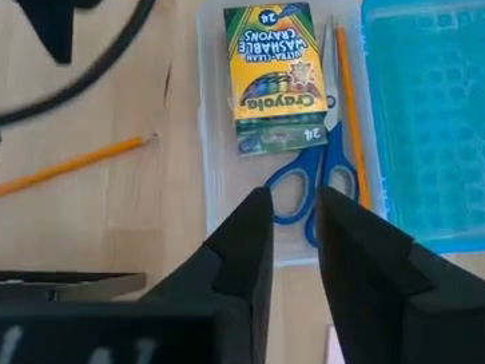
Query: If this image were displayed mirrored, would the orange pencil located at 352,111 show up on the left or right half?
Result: left
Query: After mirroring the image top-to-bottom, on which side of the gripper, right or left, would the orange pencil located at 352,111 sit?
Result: right
